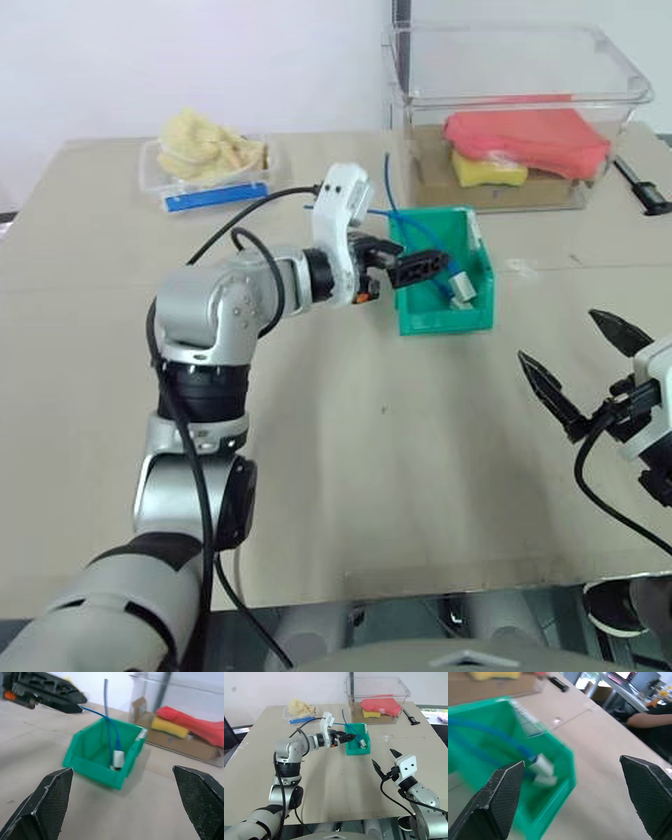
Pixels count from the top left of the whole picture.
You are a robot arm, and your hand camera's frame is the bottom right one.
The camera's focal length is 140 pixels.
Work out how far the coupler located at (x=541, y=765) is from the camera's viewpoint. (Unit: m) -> 0.212 m
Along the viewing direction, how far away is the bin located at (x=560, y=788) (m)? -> 0.203 m
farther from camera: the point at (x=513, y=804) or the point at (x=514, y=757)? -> The point at (x=514, y=757)
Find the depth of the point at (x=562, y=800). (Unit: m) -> 0.196 m
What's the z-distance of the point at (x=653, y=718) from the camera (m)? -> 0.809 m
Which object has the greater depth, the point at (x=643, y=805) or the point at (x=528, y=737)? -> The point at (x=528, y=737)
